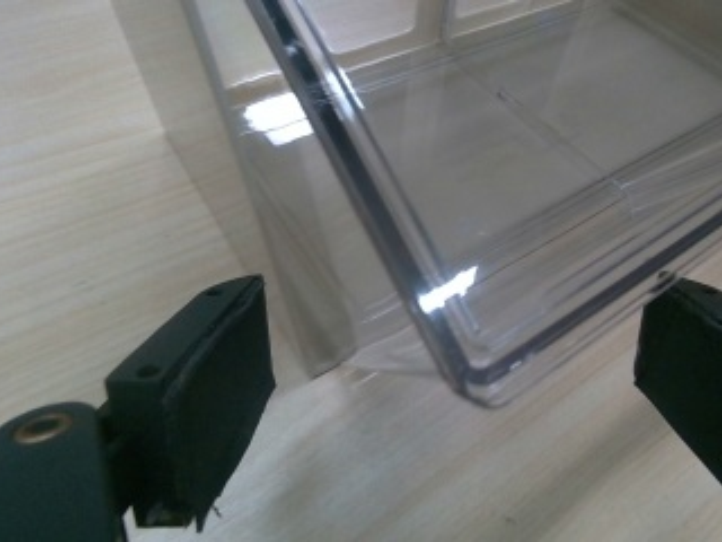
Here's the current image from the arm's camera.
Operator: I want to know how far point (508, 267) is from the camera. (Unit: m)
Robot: 0.166 m
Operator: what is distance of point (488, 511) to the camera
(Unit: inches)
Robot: 4.9 in
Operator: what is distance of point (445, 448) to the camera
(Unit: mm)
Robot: 134 mm
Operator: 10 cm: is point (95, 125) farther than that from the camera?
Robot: Yes
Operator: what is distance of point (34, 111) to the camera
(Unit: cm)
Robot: 20.9 cm
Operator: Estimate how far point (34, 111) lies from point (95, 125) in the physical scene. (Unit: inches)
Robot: 1.0 in
